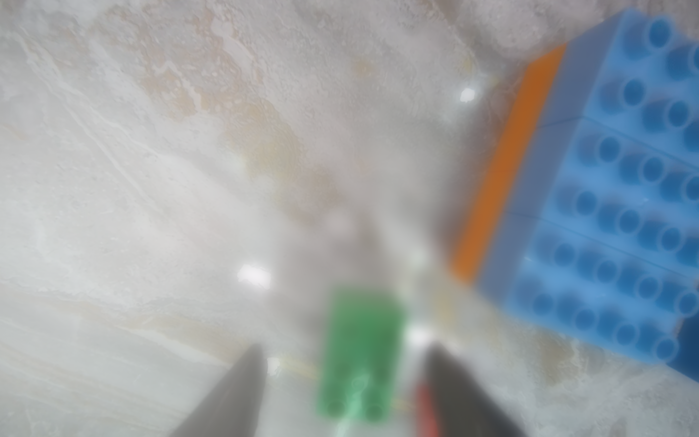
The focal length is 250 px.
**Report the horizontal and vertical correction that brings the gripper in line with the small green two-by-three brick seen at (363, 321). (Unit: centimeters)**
0.7 centimetres right, 0.6 centimetres up

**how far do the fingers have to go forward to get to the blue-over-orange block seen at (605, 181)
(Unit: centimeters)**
1.2 centimetres

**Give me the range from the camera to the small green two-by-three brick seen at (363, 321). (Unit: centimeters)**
10.0 centimetres

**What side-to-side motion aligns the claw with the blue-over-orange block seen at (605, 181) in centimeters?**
8.3 centimetres right

